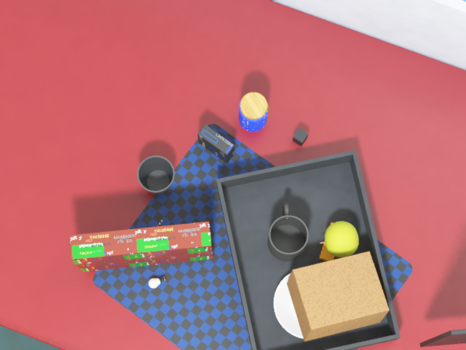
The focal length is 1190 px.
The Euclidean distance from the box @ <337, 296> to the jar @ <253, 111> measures 1.4 ft.
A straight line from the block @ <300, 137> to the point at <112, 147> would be 1.3 ft long.
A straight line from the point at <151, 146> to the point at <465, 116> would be 2.3 ft long.
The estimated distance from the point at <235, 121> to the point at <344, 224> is 1.1 ft.
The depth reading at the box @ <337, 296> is 7.8 ft.
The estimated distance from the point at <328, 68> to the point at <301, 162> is 0.8 ft.
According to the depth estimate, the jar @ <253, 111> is 8.1 ft from the camera.
